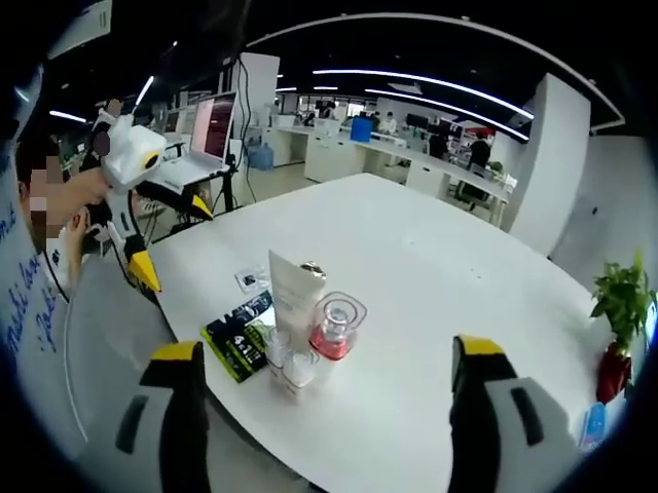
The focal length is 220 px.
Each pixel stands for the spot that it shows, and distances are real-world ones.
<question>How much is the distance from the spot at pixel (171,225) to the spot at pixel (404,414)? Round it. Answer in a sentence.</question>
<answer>As the crow flies, the spot at pixel (171,225) to the spot at pixel (404,414) is 1.85 m.</answer>
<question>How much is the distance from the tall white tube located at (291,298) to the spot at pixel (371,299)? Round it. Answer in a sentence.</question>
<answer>As the crow flies, the tall white tube located at (291,298) to the spot at pixel (371,299) is 0.25 m.</answer>
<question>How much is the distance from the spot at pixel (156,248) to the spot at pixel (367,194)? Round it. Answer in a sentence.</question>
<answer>As the crow flies, the spot at pixel (156,248) to the spot at pixel (367,194) is 0.78 m.</answer>
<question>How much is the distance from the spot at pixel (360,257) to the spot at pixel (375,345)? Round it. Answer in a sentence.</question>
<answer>As the crow flies, the spot at pixel (360,257) to the spot at pixel (375,345) is 0.23 m.</answer>
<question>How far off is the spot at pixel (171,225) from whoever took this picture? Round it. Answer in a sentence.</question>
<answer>The distance from the camera to the spot at pixel (171,225) is 1.40 m.</answer>
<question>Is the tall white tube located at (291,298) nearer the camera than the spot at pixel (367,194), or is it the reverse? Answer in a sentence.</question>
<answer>In the depth comparison of the tall white tube located at (291,298) and the spot at pixel (367,194), the closer one is the tall white tube located at (291,298).</answer>
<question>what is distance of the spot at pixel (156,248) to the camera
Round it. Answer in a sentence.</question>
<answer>From the viewpoint of this photo, the spot at pixel (156,248) is 0.42 m away.</answer>
